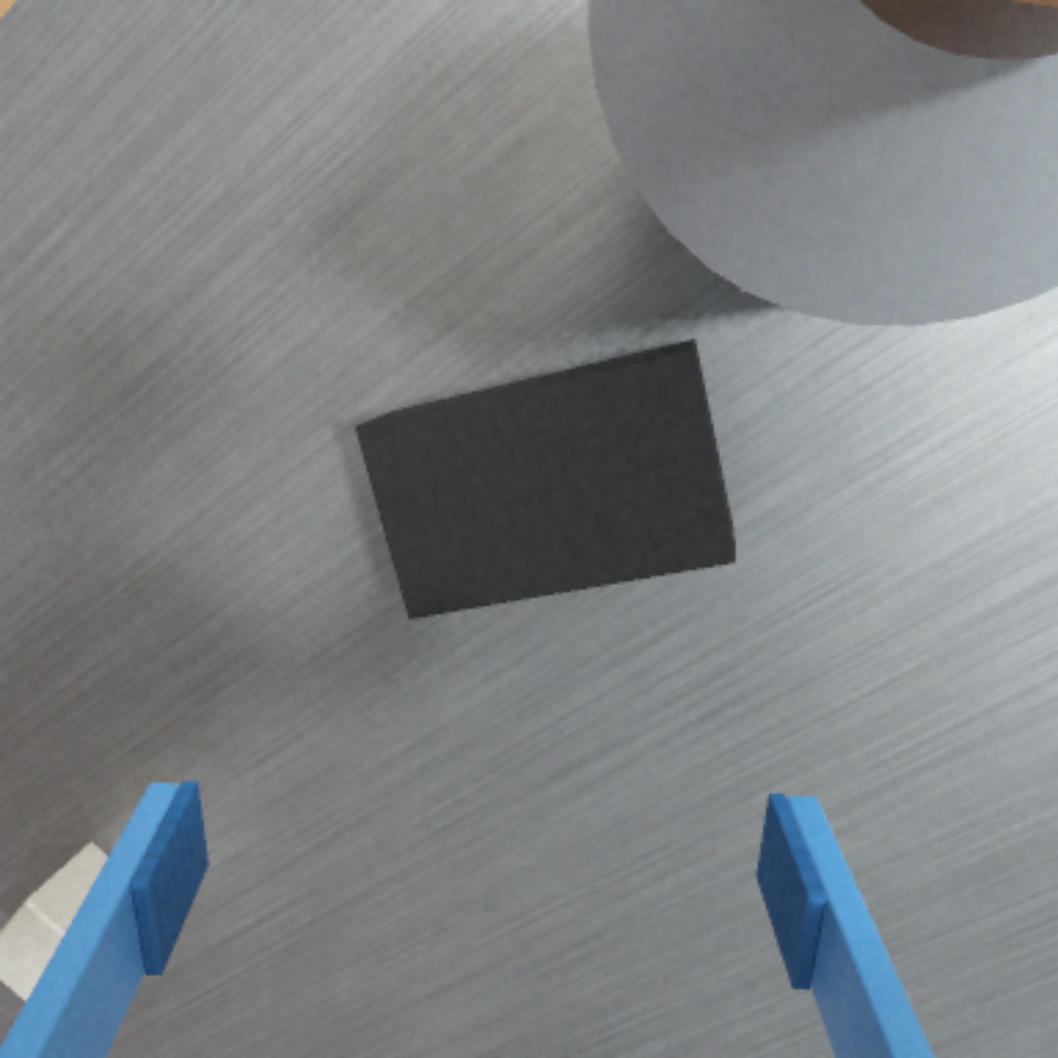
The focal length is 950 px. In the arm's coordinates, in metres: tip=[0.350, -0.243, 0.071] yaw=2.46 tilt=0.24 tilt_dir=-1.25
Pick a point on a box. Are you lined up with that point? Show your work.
Box: at (552, 483)
Where the gripper would land: (602, 552)
Offset right in the picture: about -0.012 m
Offset up in the picture: about 0.015 m
Picture right, in the arm's axes = (cos(yaw), sin(yaw)) = (cos(2.46), sin(2.46)) = (-0.777, 0.630)
Picture up, in the arm's axes = (-sin(yaw), cos(yaw)) = (-0.630, -0.777)
Move = offset right * picture right + offset up * picture up = -0.012 * (-0.777, 0.630) + 0.015 * (-0.630, -0.777) = (0.000, -0.019) m
Goal = tip + move = (0.350, -0.243) + (0.000, -0.019) = (0.350, -0.262) m
Length of the move = sqrt(0.000^2 + (-0.019)^2) = 0.019 m
Lined up (within 0.02 m)? 0.019 < 0.02, so yes
